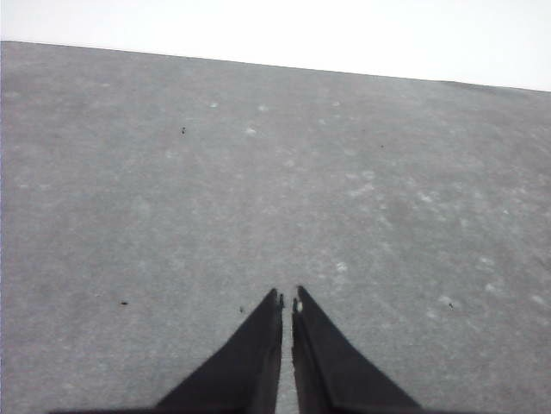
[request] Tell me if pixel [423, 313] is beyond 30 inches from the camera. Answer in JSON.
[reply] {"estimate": false}
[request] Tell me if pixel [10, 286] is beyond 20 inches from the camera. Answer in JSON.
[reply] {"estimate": false}
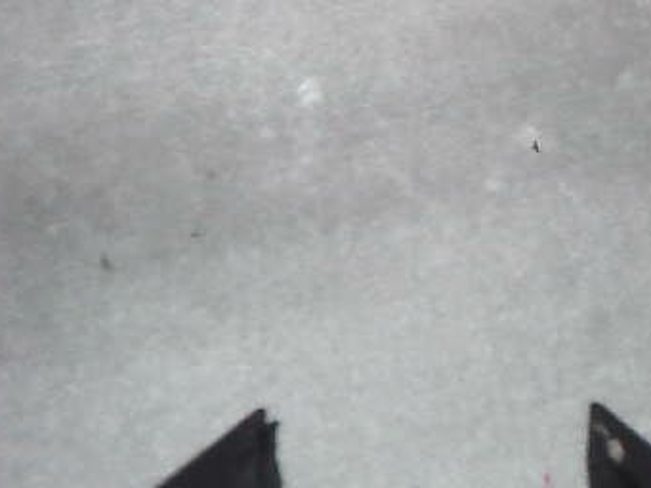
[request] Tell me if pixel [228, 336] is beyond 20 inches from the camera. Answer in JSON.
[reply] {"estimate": false}
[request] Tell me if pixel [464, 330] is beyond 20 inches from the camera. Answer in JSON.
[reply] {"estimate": false}
